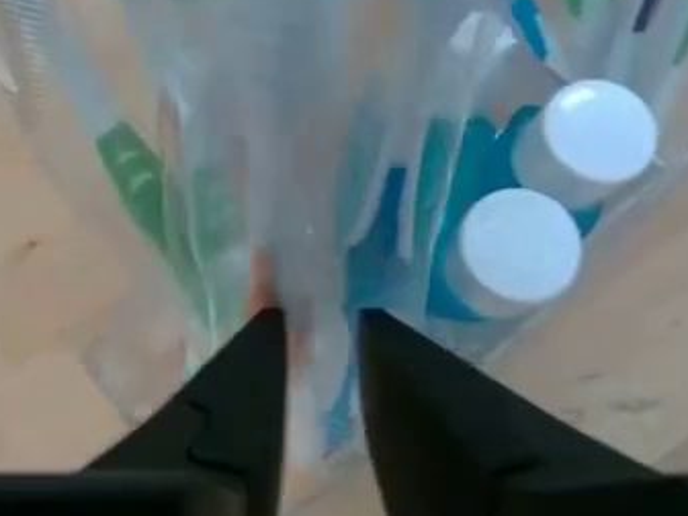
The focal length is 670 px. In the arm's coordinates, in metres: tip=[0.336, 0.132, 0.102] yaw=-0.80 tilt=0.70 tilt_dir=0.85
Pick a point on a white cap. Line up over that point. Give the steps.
White cap: at (584, 150)
Going straight down, the gripper lands at: (314, 392)
Error right in the picture: about 0.053 m
Error up in the picture: about 0.035 m
Picture right, in the arm's axes = (cos(yaw), sin(yaw)) = (cos(-0.80), sin(-0.80)) = (0.697, -0.717)
Picture up, in the arm's axes = (-sin(yaw), cos(yaw)) = (0.717, 0.697)
Move = error right * picture right + error up * picture up = 0.053 * (0.697, -0.717) + 0.035 * (0.717, 0.697) = (0.062, -0.014) m
New position = tip + move = (0.336, 0.132) + (0.062, -0.014) = (0.398, 0.118) m
Distance to move = sqrt(0.062^2 + (-0.014)^2) = 0.064 m
Already lined up (within 0.02 m)? 0.064 >= 0.02, so no
